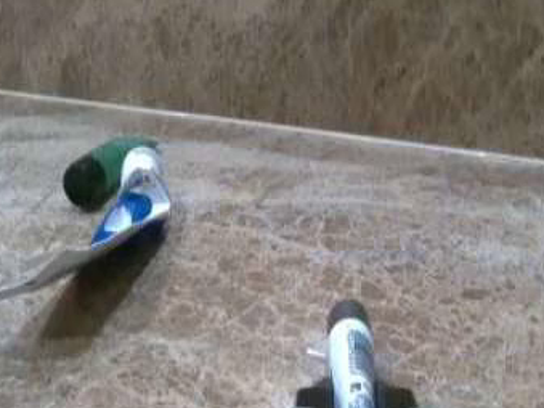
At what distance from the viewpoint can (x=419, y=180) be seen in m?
0.390

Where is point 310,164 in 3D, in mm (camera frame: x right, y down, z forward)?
(32, -23, 424)

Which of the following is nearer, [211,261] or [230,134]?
[211,261]

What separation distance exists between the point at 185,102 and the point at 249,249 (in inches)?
9.19

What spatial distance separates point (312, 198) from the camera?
1.248 ft

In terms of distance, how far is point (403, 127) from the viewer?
0.441 m

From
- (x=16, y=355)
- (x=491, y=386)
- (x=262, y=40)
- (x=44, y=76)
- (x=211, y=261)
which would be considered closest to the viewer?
(x=491, y=386)

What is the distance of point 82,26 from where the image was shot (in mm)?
563

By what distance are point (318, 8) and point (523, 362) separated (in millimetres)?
289

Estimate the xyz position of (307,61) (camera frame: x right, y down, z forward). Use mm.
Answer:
(32, -93, 464)

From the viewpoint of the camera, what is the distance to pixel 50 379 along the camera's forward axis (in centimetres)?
25.3

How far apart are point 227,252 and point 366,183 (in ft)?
0.396

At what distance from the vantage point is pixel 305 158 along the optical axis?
0.436 m

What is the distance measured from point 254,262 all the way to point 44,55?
0.390 metres

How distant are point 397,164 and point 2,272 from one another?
0.279 metres

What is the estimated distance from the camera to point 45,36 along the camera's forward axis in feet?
1.926

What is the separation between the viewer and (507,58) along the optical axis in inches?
15.37

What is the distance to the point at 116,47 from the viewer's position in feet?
1.804

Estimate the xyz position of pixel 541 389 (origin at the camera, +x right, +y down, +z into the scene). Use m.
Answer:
(0.120, 0.062, 0.219)

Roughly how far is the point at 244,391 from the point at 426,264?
12.8 cm

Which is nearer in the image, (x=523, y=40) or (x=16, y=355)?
(x=16, y=355)

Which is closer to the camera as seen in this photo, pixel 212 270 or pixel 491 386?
pixel 491 386

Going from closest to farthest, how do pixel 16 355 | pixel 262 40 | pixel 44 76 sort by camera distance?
pixel 16 355
pixel 262 40
pixel 44 76
